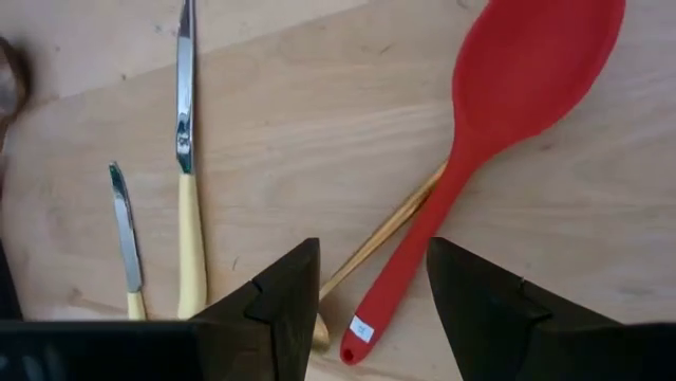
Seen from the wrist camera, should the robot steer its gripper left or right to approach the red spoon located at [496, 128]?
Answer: right
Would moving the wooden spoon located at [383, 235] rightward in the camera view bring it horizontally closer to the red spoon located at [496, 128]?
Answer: yes
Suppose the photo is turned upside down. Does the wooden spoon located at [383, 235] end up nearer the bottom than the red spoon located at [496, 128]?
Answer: no
